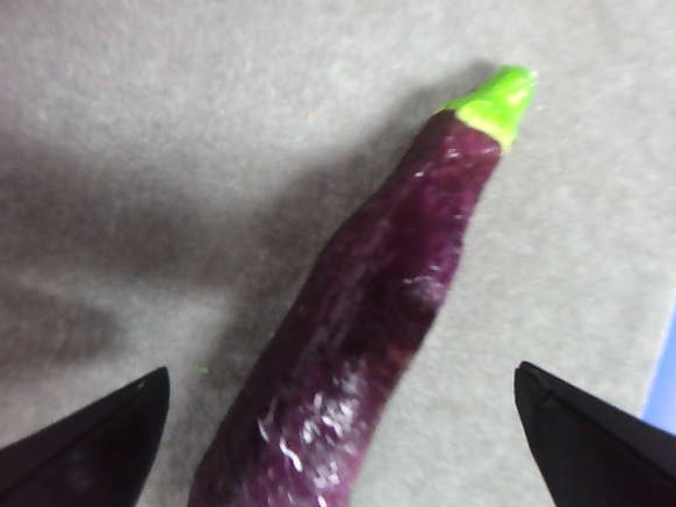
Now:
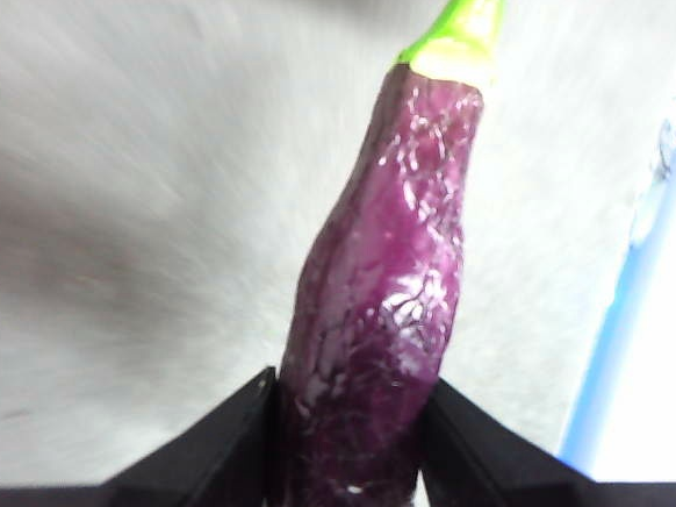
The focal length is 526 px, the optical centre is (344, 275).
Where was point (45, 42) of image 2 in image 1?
out of view
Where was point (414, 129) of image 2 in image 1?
moved
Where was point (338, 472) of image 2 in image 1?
moved
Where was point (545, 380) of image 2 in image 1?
[619, 340]
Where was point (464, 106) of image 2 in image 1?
moved
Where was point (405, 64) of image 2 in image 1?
moved
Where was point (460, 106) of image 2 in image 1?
moved
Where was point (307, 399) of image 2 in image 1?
moved
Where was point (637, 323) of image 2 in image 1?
out of view
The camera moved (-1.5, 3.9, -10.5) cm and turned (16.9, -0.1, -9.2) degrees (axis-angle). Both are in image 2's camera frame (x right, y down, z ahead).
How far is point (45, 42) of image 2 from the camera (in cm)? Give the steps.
In image 1: out of view, so can't triangulate
Depth by eye ≈ 23.4 cm
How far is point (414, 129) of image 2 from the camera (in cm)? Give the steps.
In image 1: it moved, so can't triangulate
Depth by eye ≈ 9.7 cm
